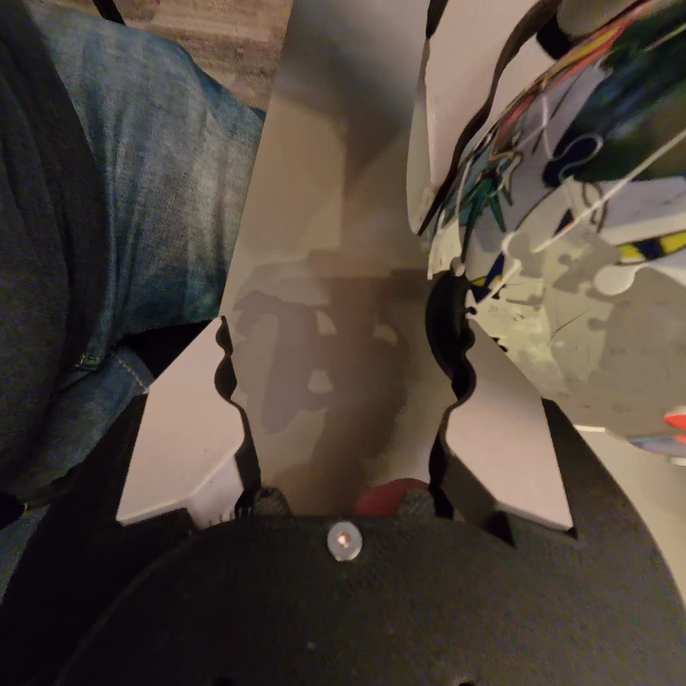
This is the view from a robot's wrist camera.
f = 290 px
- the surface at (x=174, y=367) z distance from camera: 9.4 centimeters
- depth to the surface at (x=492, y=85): 8.6 centimeters
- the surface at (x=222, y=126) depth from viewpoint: 22.5 centimeters
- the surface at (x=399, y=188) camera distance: 18.6 centimeters
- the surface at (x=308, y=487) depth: 14.3 centimeters
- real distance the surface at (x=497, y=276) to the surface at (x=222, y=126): 25.3 centimeters
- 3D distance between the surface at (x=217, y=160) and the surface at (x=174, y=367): 20.0 centimeters
